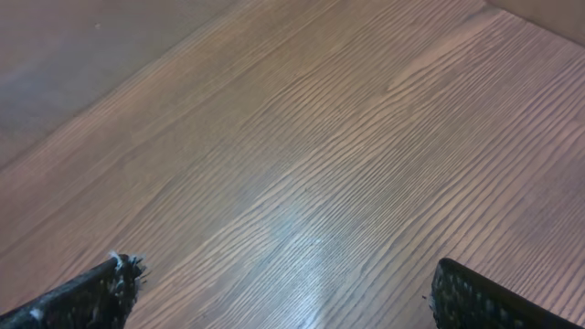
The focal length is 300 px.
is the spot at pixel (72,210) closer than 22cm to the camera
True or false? false
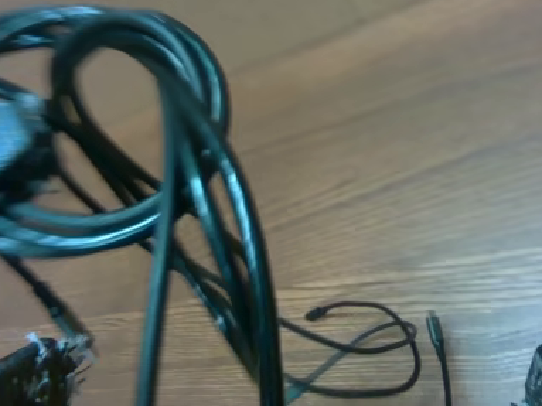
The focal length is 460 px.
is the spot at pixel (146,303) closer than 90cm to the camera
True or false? true
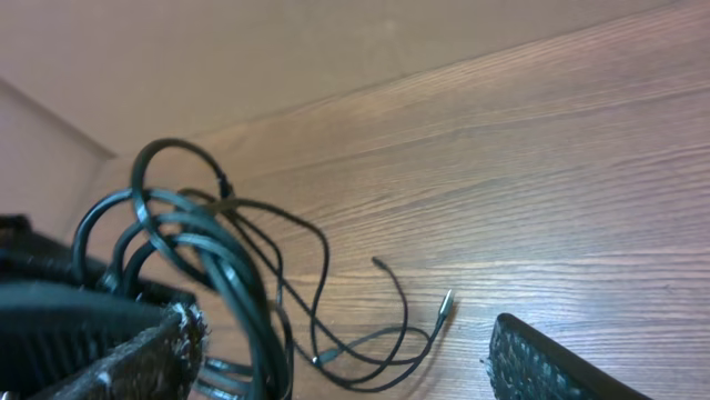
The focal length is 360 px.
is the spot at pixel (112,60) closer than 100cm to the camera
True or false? true
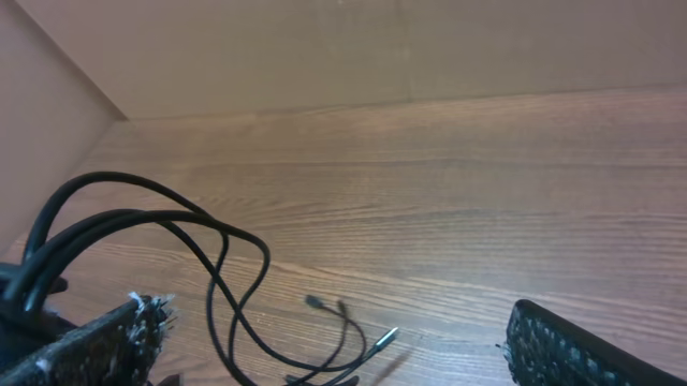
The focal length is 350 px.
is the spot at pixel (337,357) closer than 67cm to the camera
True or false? true
